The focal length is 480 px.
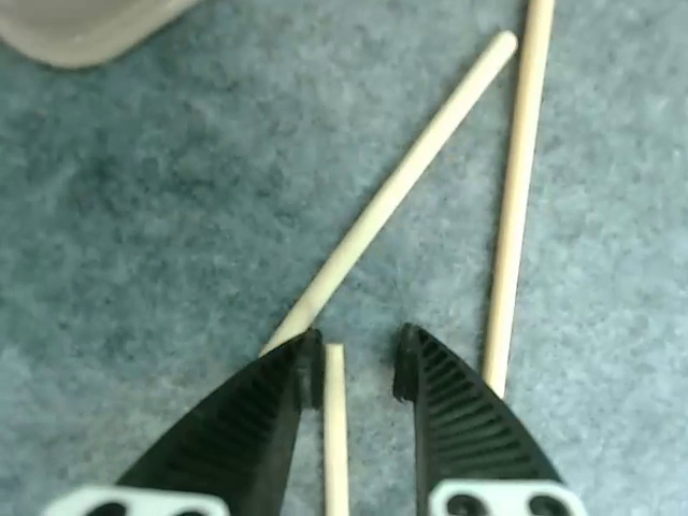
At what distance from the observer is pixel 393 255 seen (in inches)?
5.41

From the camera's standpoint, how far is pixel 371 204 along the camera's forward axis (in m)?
0.132

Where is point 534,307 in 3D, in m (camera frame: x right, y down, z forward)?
(0.051, 0.014, 0.140)

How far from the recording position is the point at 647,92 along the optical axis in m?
0.136

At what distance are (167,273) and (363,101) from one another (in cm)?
7.2

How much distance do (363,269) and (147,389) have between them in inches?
2.74

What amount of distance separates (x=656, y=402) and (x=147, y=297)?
0.151 meters

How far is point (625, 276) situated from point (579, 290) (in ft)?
0.045

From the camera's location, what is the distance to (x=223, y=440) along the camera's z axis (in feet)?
0.298

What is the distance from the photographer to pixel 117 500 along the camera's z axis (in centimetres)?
7.7

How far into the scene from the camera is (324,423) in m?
0.140

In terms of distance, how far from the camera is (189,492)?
79 mm

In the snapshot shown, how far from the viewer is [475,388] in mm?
104

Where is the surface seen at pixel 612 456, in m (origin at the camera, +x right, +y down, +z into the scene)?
(0.076, 0.059, 0.145)

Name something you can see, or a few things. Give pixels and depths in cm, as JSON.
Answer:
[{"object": "slanting chopstick", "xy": [397, 187], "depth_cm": 13.2}]
